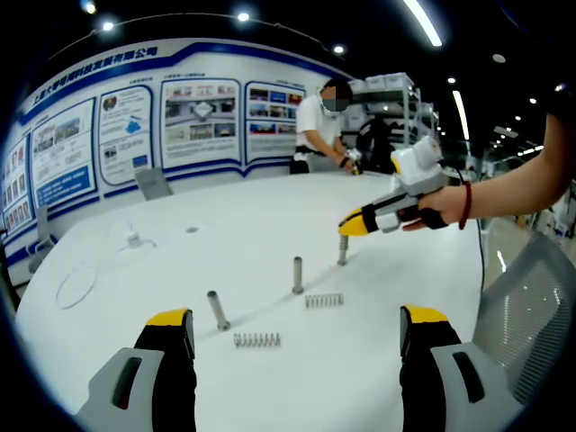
(1) Report the depth value at the point at (417, 173). Measure in mm.
Solution: 210 millimetres
(2) Which has the larger depth value, the point at (391, 130) or the point at (348, 296)?
Solution: the point at (391, 130)
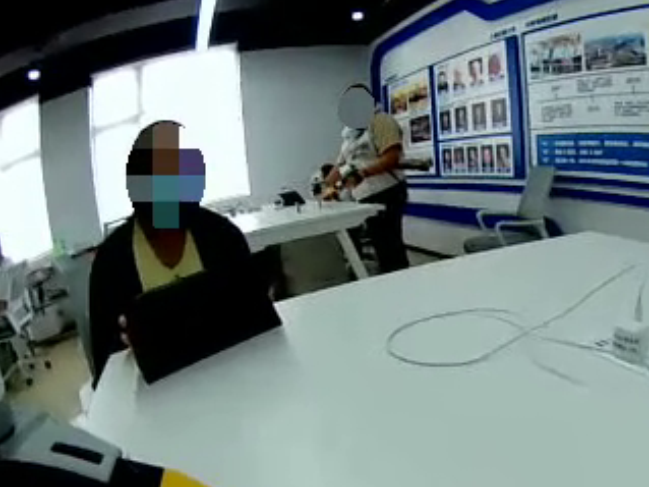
(3) Report the depth value at the point at (507, 473). Measure in mm.
Solution: 245 millimetres
(4) Which has the larger depth value, the point at (222, 102) or the point at (595, 88)?
Solution: the point at (222, 102)
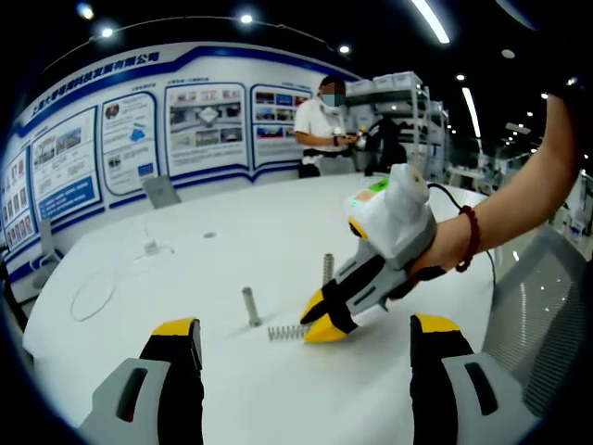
(5) Report the depth value at the point at (220, 146). Measure in mm.
Solution: 1975 millimetres
(6) Which has the larger depth value, the point at (287, 312) or the point at (213, 278)?
Solution: the point at (213, 278)
